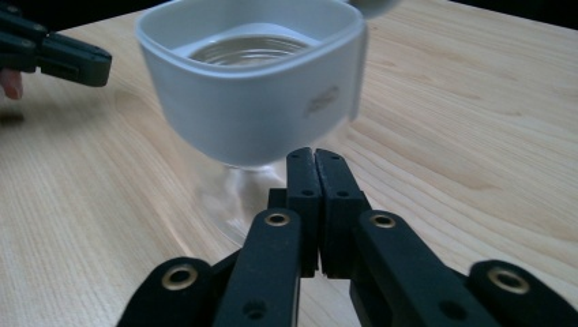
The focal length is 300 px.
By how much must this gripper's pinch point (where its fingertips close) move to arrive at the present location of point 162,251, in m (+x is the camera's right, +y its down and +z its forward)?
(-0.076, 0.041, 0.047)

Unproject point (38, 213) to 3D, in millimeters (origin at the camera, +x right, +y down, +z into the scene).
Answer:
(-151, 30, 178)

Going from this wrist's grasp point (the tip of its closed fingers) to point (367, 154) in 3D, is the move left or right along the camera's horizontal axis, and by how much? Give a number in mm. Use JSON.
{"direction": "right", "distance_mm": 47}

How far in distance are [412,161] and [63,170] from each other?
0.240 metres

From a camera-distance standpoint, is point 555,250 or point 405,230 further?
point 555,250

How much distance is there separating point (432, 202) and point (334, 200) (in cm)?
12.8

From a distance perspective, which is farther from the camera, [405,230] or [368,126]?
[368,126]

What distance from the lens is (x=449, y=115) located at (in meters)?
0.242

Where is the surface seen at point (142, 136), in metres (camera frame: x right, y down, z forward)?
(-0.111, -0.020, 0.225)

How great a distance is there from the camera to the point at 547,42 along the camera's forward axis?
33.6 centimetres

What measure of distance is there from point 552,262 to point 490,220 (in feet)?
0.107

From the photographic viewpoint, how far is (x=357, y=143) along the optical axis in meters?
0.219

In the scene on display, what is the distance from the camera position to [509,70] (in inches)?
11.57

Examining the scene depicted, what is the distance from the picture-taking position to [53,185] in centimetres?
19.2

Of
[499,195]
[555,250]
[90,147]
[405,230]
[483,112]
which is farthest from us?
[483,112]

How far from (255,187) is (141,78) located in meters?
0.185

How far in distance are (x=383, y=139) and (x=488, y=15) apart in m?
0.323

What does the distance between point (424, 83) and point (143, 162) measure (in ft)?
0.820

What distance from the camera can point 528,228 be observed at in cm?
16.7

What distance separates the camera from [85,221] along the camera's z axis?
173 mm

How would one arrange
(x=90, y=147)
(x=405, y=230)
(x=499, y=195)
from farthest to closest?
1. (x=90, y=147)
2. (x=499, y=195)
3. (x=405, y=230)

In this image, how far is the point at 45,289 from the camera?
146 mm

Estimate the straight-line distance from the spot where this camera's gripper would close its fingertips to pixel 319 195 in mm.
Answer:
30

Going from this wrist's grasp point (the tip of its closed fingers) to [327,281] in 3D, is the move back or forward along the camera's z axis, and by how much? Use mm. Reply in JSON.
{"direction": "forward", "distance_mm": 36}

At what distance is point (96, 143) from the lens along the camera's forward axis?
0.722 feet

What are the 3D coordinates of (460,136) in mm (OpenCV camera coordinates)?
(130, -20, 223)
